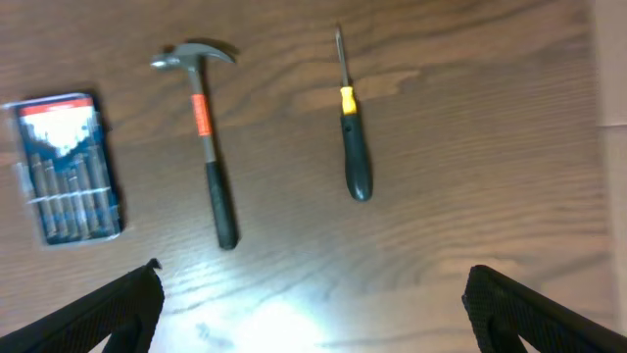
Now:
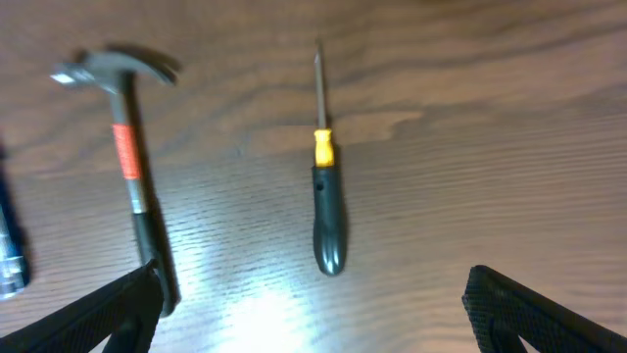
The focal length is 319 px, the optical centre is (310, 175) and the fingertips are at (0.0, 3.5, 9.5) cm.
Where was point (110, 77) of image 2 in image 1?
[190, 60]
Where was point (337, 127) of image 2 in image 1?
[356, 86]
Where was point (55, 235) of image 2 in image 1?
[144, 189]
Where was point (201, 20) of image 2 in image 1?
[252, 17]
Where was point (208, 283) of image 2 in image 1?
[264, 222]
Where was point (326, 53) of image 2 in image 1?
[345, 32]
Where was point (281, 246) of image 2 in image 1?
[320, 184]
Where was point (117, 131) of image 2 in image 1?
[195, 100]
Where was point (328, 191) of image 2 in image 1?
[355, 132]
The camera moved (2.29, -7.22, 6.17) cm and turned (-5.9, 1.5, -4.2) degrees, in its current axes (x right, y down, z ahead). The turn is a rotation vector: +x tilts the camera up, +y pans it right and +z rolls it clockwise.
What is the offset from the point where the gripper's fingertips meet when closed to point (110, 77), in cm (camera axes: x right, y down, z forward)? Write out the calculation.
Match in image 1: (190, 60)
Lens distortion: small
With the camera's turn undone = (190, 60) rotated by (5.9, -1.5, 4.2) degrees = (185, 10)
Disparity in x = 185 - 110 = 75 px
Pixels from centre = 185 - 310 = -125 px
Depth = (focal length * move right - pixels from centre * move ahead) / disparity = (319 * 2.29 - (-125) * 6.17) / 75 = (730.51 - (-771.25)) / 75 = 1501.76 / 75 = 20.0 cm
Right of the camera: about -12.7 cm
Down from the camera: about -6.2 cm
From the fingertips = (right, down, depth) - fingertips = (-12.7, -6.2, 20.0) - (0.0, 3.5, 9.5) = (-12.7, -9.7, 10.5) cm
Between the fingers? no
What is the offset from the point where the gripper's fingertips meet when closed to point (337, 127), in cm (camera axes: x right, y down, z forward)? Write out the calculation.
Match in image 1: (356, 86)
Lens distortion: small
With the camera's turn undone = (356, 86) rotated by (5.9, -1.5, 4.2) degrees = (357, 53)
Disparity in y = 53 - 127 = -74 px
Pixels from centre = 53 - 175 = -122 px
Depth = (focal length * move down - pixels from centre * move ahead) / disparity = (319 * (-7.22) - (-122) * 6.17) / (-74) = (-2303.18 - (-752.74)) / (-74) = -1550.44 / (-74) = 21.0 cm
Right of the camera = (x - centre x) * depth / focal length = (337 - 310) * 21.0 / 319 = 1.8 cm
Down from the camera = (y - centre y) * depth / focal length = (127 - 175) * 21.0 / 319 = -3.2 cm
From the fingertips = (right, down, depth) - fingertips = (1.8, -3.2, 21.0) - (0.0, 3.5, 9.5) = (1.8, -6.7, 11.5) cm
Between the fingers? no
